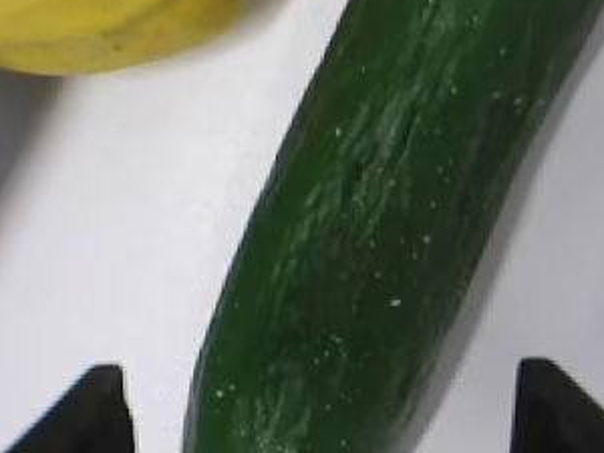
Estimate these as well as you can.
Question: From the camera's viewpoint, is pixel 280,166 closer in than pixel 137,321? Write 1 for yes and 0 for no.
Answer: 1

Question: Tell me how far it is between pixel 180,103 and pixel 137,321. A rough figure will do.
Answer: They're about 0.05m apart.

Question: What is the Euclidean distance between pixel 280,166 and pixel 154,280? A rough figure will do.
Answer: Best guess: 0.06m.

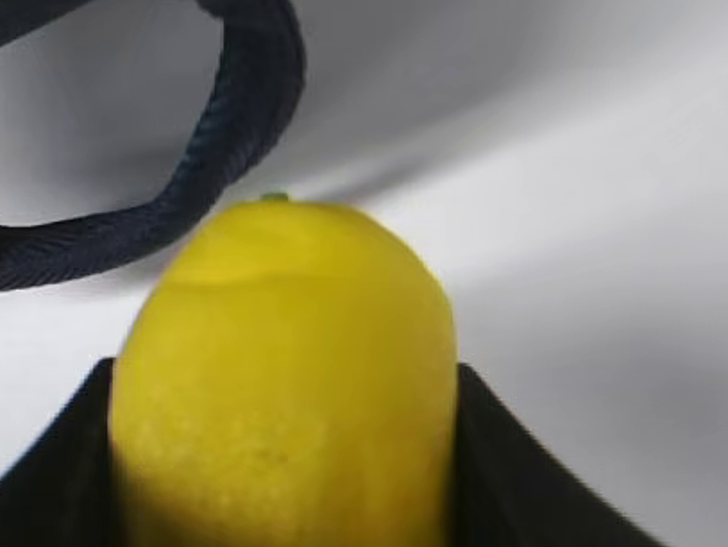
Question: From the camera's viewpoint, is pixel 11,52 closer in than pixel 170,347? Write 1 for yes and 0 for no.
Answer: 0

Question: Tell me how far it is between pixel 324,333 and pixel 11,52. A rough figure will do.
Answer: They're about 0.17m apart.

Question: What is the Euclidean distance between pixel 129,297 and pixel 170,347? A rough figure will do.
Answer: Best guess: 0.14m.

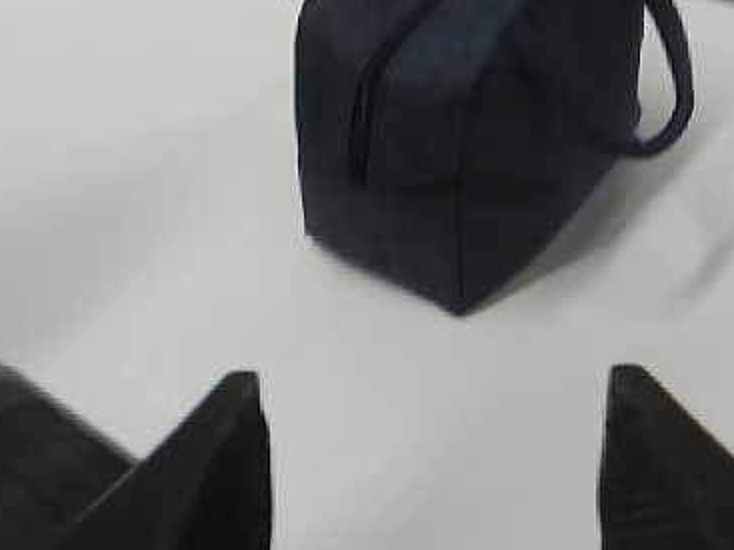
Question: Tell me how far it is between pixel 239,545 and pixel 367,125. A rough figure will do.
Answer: They're about 0.40m apart.

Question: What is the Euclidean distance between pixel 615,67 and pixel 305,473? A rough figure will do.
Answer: Best guess: 0.27m.

